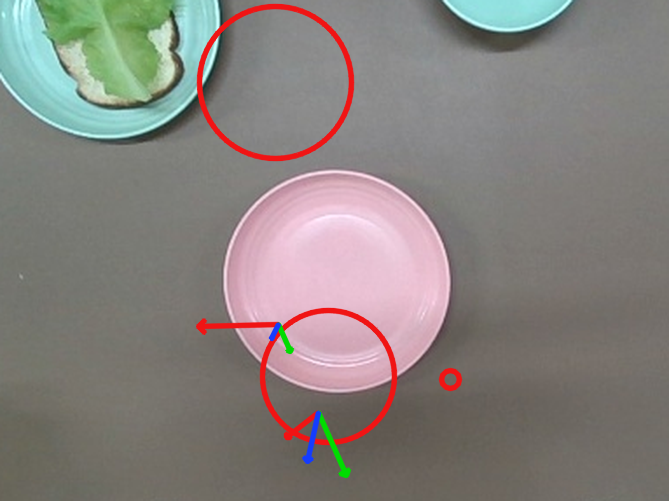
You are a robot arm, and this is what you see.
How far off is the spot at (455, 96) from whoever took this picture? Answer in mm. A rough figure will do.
~592 mm
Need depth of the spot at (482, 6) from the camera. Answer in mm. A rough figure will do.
~564 mm
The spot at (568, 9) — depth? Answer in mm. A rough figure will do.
~571 mm
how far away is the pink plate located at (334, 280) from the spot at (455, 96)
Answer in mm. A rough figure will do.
~196 mm
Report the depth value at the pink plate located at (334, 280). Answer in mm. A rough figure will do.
~623 mm
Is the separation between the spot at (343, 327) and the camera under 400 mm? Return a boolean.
False
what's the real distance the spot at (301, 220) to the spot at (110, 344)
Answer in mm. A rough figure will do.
~213 mm
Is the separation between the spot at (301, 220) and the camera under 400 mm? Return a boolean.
False
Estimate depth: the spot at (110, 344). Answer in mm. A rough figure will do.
~657 mm
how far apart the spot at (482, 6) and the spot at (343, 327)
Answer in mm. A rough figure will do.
~307 mm
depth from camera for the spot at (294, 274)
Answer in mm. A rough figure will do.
~627 mm
